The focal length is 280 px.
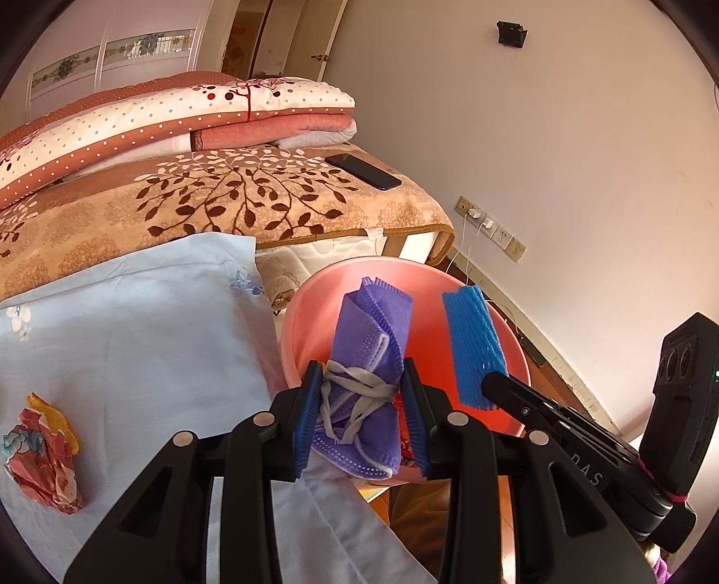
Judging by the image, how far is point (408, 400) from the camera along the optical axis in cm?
9.9

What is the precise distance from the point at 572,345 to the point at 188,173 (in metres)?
1.420

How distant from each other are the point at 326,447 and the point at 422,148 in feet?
5.235

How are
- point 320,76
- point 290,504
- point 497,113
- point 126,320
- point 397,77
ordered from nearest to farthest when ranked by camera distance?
1. point 290,504
2. point 126,320
3. point 497,113
4. point 397,77
5. point 320,76

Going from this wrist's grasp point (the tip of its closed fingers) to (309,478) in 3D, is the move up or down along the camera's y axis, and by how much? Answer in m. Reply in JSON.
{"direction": "down", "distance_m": 0.077}

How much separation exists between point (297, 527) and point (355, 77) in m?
2.317

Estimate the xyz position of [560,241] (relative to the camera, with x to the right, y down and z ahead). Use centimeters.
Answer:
(84.1, -22.9, 92.6)

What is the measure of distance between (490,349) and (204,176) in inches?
17.06

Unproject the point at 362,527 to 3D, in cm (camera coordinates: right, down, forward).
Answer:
(0.1, 14.2, 12.6)

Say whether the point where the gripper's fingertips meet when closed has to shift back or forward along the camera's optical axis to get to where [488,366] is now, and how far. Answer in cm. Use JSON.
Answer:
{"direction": "forward", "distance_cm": 3.3}

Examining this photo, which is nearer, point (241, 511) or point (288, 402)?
point (241, 511)

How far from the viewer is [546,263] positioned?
3.281ft

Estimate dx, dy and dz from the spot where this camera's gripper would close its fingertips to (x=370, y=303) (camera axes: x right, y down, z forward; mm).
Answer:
(5, -32, 1)

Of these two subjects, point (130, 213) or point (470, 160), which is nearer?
point (130, 213)

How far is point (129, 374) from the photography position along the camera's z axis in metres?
0.154

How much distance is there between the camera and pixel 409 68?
1.234 metres

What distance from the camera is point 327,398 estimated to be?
110 millimetres

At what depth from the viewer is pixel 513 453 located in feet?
0.209

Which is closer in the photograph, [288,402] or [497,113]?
[288,402]

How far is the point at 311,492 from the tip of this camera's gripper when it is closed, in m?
0.089

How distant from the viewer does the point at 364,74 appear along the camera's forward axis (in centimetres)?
152.4

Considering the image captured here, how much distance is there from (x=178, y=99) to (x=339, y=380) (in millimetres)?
533

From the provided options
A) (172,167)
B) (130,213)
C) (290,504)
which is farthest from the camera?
(172,167)

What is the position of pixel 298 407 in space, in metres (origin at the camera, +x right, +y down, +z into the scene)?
(-0.021, 0.037, 0.085)

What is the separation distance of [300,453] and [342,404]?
40mm

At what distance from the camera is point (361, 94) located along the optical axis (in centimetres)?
160.9

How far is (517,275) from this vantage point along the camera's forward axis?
112.6 cm
